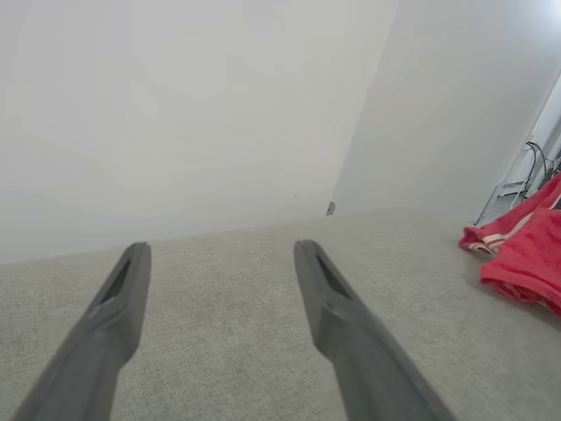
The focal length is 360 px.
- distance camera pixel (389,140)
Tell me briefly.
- The depth is 0.840 m.
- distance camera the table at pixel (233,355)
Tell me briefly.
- The depth is 0.227 m.
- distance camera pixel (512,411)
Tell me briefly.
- The depth is 0.239 m.
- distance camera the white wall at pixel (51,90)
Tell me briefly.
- The depth is 0.331 m.
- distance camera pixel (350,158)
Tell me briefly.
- The depth is 0.762 m.
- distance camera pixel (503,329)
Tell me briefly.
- The depth is 0.309 m.
